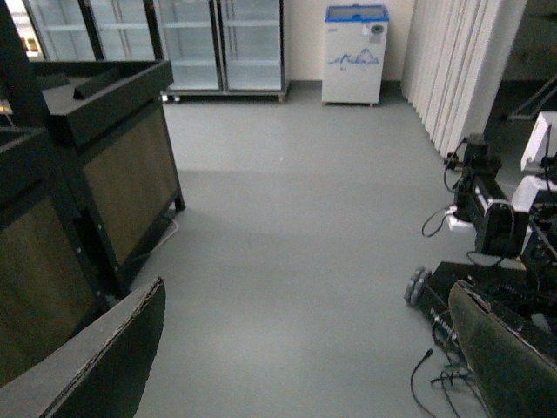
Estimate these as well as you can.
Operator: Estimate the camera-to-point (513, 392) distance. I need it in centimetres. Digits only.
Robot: 7.7
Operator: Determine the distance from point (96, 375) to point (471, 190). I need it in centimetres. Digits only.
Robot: 116.4
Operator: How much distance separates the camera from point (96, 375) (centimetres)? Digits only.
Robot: 6.8
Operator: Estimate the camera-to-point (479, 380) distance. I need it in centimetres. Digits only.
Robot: 8.8
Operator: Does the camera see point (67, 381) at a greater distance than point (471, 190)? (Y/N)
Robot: N
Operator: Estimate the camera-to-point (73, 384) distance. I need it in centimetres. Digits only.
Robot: 6.2
